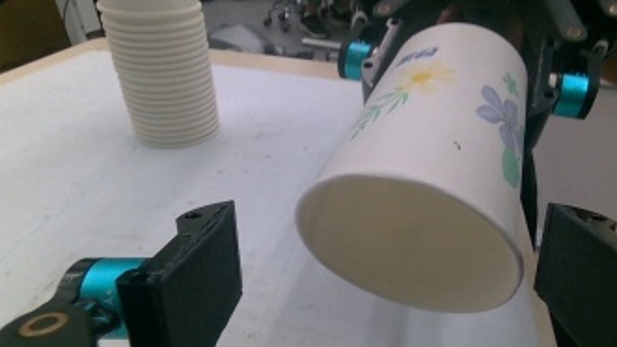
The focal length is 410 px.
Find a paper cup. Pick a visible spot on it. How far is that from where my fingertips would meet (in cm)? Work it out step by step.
Where the fingertips would meet: at (387, 248), depth ≈ 11.4 cm
Paper cup: at (409, 215), depth ≈ 10.3 cm
Forward = object depth − fingertip depth = 10.3 − 11.4 = -1.1 cm
Right of the fingertips ≈ 0.5 cm
Down from the fingertips ≈ -0.9 cm
Total distance = √(forward² + right² + down²) = √((-1.1)² + 0.5² + (-0.9)²) = 1.5 cm
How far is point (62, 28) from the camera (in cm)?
208.6
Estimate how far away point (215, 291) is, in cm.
9.2
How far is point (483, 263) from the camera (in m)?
0.105
